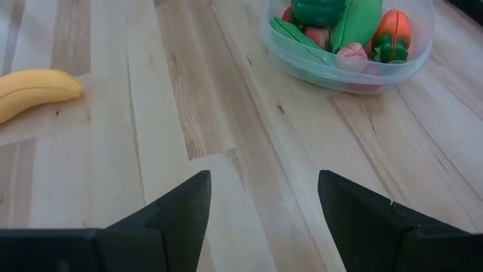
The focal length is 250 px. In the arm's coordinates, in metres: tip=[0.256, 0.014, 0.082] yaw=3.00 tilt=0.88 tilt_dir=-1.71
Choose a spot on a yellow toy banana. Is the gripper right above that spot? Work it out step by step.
Yellow toy banana: pixel (32, 88)
Where the gripper would land: (256, 224)
Error right in the image ~ -0.215 m
Error up in the image ~ 0.121 m
Image right, in the arm's axes = (cos(yaw), sin(yaw)) = (cos(3.00), sin(3.00)) = (-0.990, 0.141)
Image up, in the arm's axes = (-sin(yaw), cos(yaw)) = (-0.141, -0.990)
Move = error right * image right + error up * image up = -0.215 * (-0.990, 0.141) + 0.121 * (-0.141, -0.990) = (0.196, -0.150) m
Target = tip + move = (0.256, 0.014) + (0.196, -0.150) = (0.452, -0.136) m
Length of the move = sqrt(0.196**2 + (-0.150)**2) = 0.247 m
Lined up (within 0.02 m)? 0.247 >= 0.02, so no
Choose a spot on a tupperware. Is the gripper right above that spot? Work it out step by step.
Tupperware: pixel (361, 76)
Where the gripper would land: (256, 224)
Error right in the image ~ 0.099 m
Error up in the image ~ 0.125 m
Image right, in the arm's axes = (cos(yaw), sin(yaw)) = (cos(3.00), sin(3.00)) = (-0.990, 0.141)
Image up, in the arm's axes = (-sin(yaw), cos(yaw)) = (-0.141, -0.990)
Move = error right * image right + error up * image up = 0.099 * (-0.990, 0.141) + 0.125 * (-0.141, -0.990) = (-0.116, -0.110) m
Target = tip + move = (0.256, 0.014) + (-0.116, -0.110) = (0.140, -0.096) m
Length of the move = sqrt((-0.116)**2 + (-0.110)**2) = 0.160 m
Lined up (within 0.02 m)? 0.160 >= 0.02, so no
